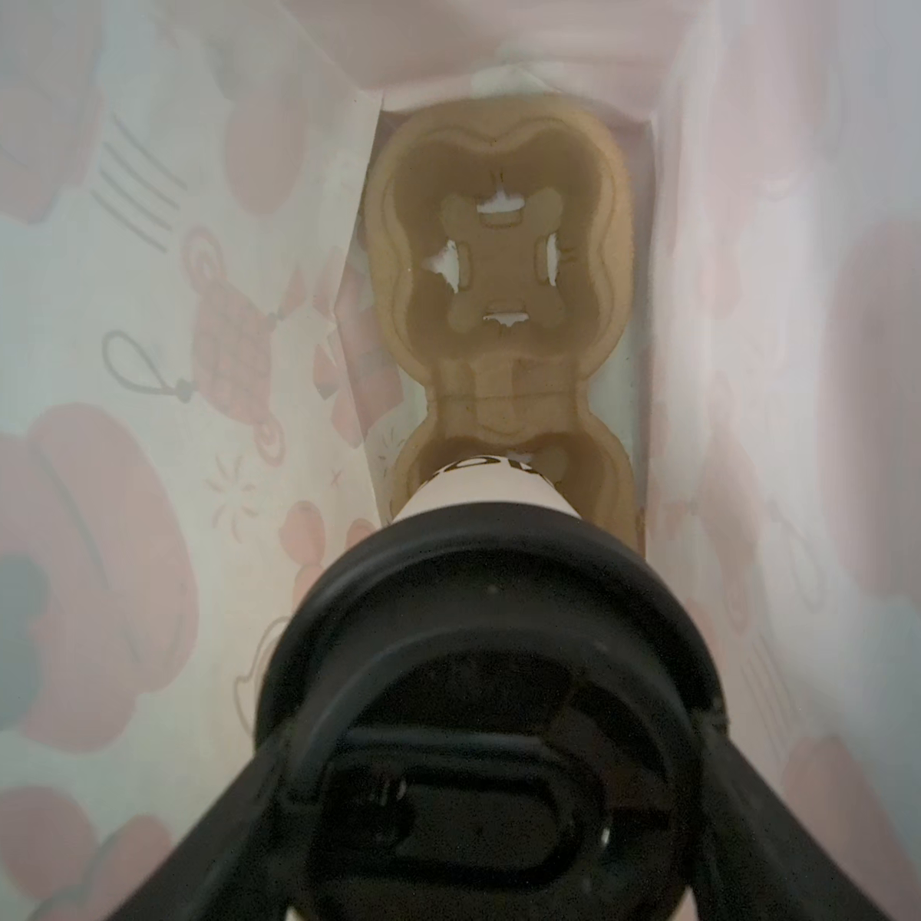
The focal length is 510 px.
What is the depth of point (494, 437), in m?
0.22
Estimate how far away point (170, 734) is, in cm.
10.6
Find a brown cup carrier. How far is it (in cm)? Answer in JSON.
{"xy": [503, 337], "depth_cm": 23.5}
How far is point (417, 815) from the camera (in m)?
0.08
